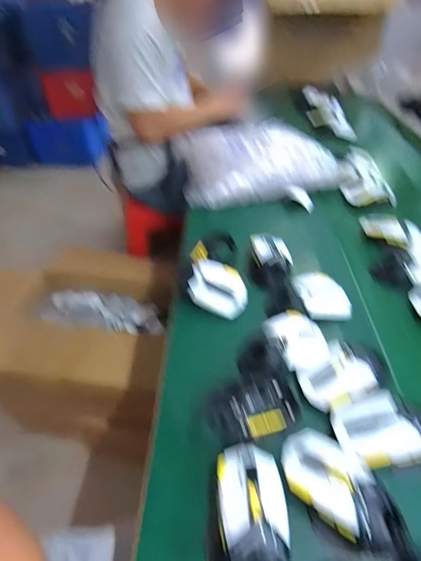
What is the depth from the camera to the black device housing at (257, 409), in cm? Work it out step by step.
Edges: (207, 422), (292, 392)
Physical size across the line of sight: about 10.4 cm
Size in pixels = sqrt((292 - 207)^2 + (422 - 392)^2) = 90 px
Focal length: about 330 px
Distance = focal length * physical size / size in pixels = 330 * 10.4 / 90 = 38.1 cm
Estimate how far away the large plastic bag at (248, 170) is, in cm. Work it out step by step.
Edges: (185, 194), (344, 169)
Physical size across the line of sight: about 39.0 cm
Size in pixels = sqrt((344 - 185)^2 + (194 - 169)^2) = 161 px
Distance = focal length * physical size / size in pixels = 330 * 39.0 / 161 = 79.9 cm
